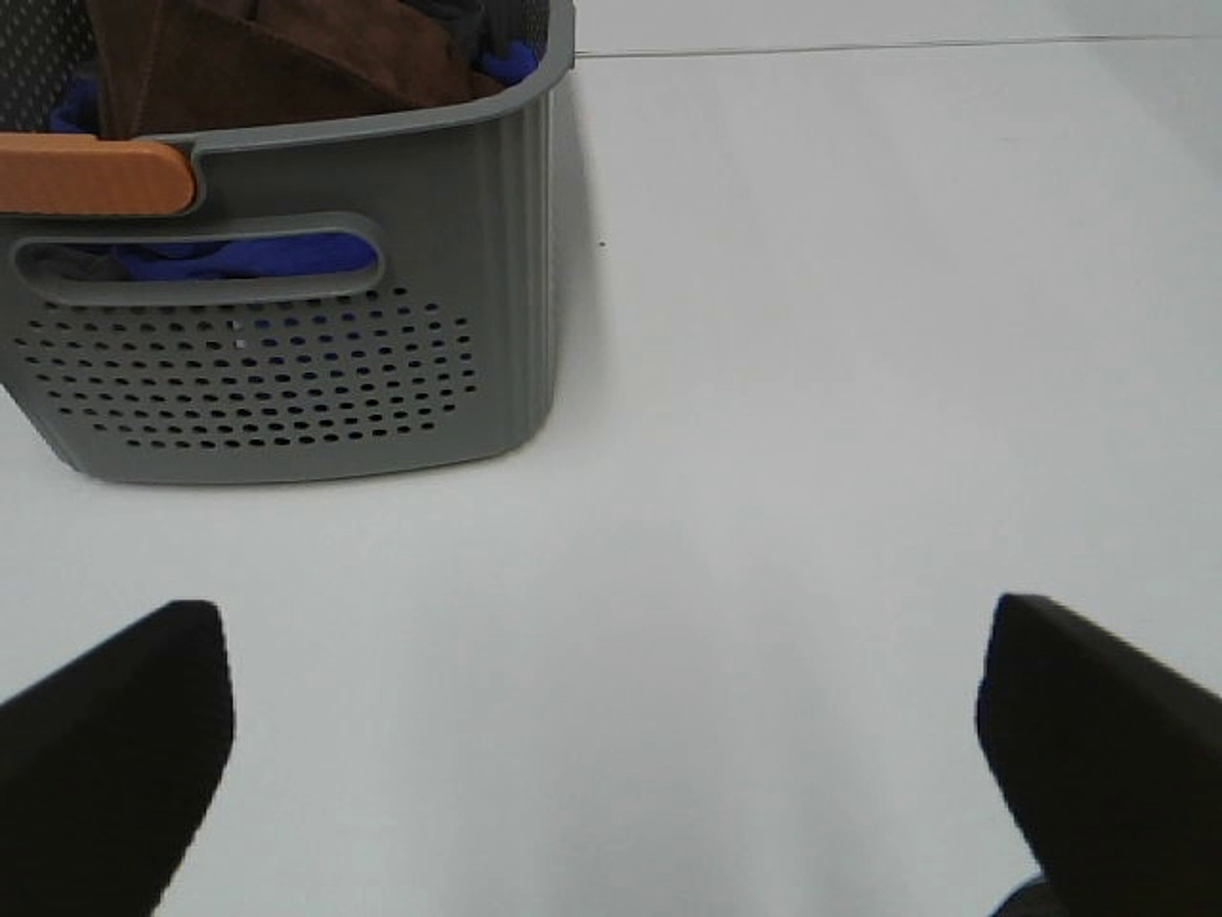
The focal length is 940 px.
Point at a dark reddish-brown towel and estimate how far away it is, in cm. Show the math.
Location: (289, 58)
Edge pixels: (100, 70), (455, 37)
Size in pixels = √((455 − 100)² + (70 − 37)²) = 357 px
Real size ≈ 18.0 cm
Distance from the camera = focal length × real size ÷ size in pixels = 940 × 18.0 ÷ 357 = 47.4 cm
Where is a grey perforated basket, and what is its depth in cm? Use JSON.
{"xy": [289, 365], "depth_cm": 36.9}
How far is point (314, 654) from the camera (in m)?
0.386
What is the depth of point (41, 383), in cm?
37.4
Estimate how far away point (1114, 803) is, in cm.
9.5
